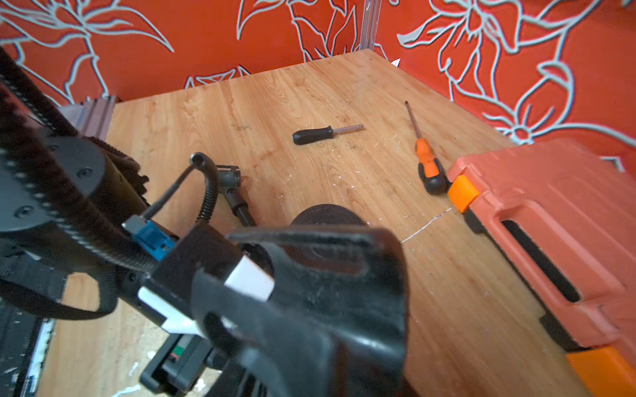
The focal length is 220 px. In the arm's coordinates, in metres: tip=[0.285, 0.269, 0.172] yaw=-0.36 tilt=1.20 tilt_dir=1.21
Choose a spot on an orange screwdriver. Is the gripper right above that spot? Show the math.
Orange screwdriver: at (431, 171)
Where the gripper would land: (310, 369)
Error right in the image ≈ 0.174 m
Error up in the image ≈ 0.216 m
Image right, in the arm's axes = (cos(yaw), sin(yaw)) = (cos(-0.36), sin(-0.36)) = (0.936, -0.352)
Image up, in the arm's axes = (-sin(yaw), cos(yaw)) = (0.352, 0.936)
Move = error right × image right + error up × image up = 0.174 × (0.936, -0.352) + 0.216 × (0.352, 0.936) = (0.239, 0.141) m
Target = tip + move = (0.285, 0.269) + (0.239, 0.141) = (0.524, 0.410) m
Distance to move = √(0.239² + 0.141²) = 0.277 m
Lined up (within 0.02 m)? 0.277 ≥ 0.02, so no
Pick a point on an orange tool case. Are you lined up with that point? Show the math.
Orange tool case: at (548, 199)
Where the gripper would land: (310, 369)
Error right in the image ≈ 0.275 m
Error up in the image ≈ 0.145 m
Image right, in the arm's axes = (cos(yaw), sin(yaw)) = (cos(-0.36), sin(-0.36)) = (0.936, -0.352)
Image up, in the arm's axes = (-sin(yaw), cos(yaw)) = (0.352, 0.936)
Move = error right × image right + error up × image up = 0.275 × (0.936, -0.352) + 0.145 × (0.352, 0.936) = (0.308, 0.039) m
Target = tip + move = (0.285, 0.269) + (0.308, 0.039) = (0.593, 0.308) m
Distance to move = √(0.308² + 0.039²) = 0.310 m
Lined up (within 0.02 m)? 0.310 ≥ 0.02, so no
